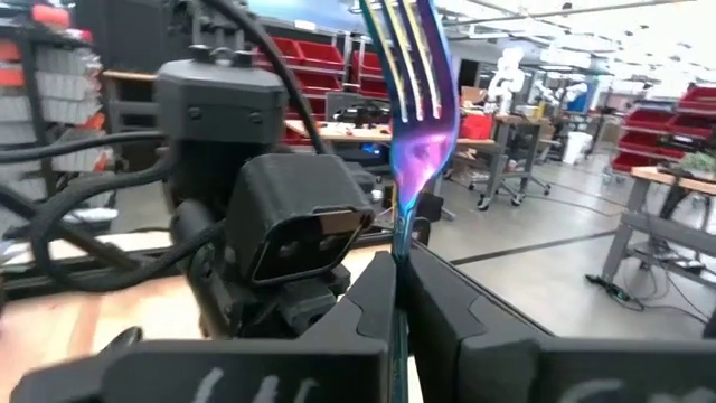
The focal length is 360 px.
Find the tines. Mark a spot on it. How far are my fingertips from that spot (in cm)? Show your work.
Where the fingertips would meet: at (394, 265), depth ≈ 10.9 cm
Tines: at (405, 61), depth ≈ 10.5 cm
Forward = object depth - fingertip depth = 10.5 - 10.9 = -0.4 cm
Right of the fingertips ≈ 0.3 cm
Down from the fingertips ≈ -6.0 cm
Straight-line distance = √(forward² + right² + down²) = √((-0.4)² + 0.3² + (-6.0)²) = 6.0 cm
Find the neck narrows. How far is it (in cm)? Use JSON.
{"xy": [403, 228], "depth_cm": 10.5}
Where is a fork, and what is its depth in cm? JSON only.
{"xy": [413, 134], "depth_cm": 11.0}
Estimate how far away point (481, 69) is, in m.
5.214
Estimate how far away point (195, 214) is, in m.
0.191
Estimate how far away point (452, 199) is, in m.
3.954
